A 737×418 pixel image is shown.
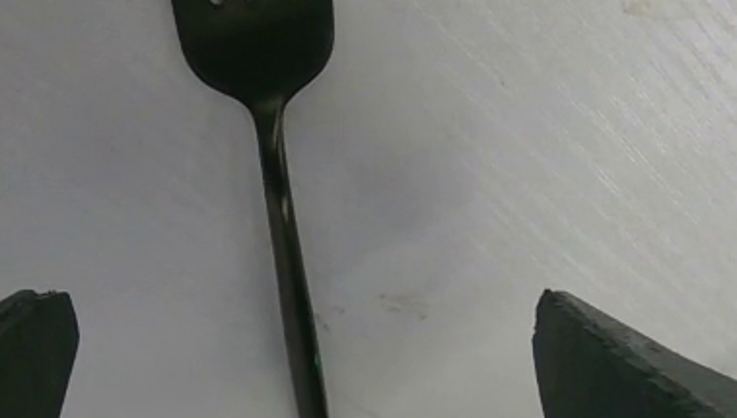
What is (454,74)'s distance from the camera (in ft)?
0.515

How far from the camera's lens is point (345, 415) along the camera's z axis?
0.215 m

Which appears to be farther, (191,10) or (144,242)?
(144,242)

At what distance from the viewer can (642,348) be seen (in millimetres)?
115

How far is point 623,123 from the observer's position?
0.168m

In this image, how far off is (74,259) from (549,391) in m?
0.100

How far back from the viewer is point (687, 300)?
0.658ft

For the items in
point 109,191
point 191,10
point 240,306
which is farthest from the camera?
point 240,306

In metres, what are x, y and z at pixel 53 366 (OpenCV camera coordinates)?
(-0.053, 0.026, 0.137)

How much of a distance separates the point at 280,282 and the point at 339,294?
0.58 inches

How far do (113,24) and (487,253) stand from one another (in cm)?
9.1

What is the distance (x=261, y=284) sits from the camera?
185 millimetres

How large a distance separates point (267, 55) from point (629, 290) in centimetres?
10.2

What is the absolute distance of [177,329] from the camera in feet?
0.627

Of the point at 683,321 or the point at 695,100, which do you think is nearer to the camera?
the point at 695,100

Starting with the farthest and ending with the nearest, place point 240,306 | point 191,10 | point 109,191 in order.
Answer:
point 240,306
point 109,191
point 191,10

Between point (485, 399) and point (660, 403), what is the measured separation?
0.395 feet

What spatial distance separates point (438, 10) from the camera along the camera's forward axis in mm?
149

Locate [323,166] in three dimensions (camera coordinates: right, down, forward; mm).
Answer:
(-9, -8, 166)

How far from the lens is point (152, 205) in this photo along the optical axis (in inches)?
6.63

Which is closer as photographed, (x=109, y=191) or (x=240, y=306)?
(x=109, y=191)

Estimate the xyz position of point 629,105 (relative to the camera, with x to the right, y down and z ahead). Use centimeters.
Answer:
(4.9, -2.0, 16.5)
